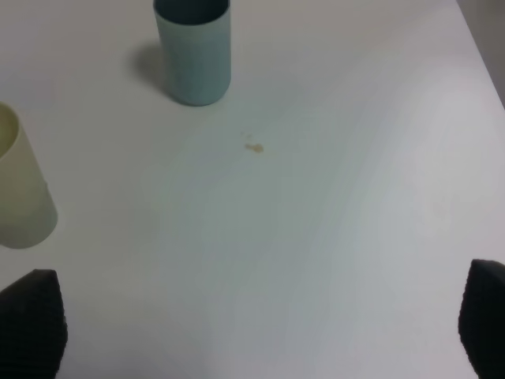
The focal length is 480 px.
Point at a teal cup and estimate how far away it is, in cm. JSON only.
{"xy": [193, 49], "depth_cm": 43.0}
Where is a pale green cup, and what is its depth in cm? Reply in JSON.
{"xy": [20, 190], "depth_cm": 34.2}
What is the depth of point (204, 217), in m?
0.412
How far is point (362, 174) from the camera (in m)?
0.450
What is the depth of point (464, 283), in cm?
38.5
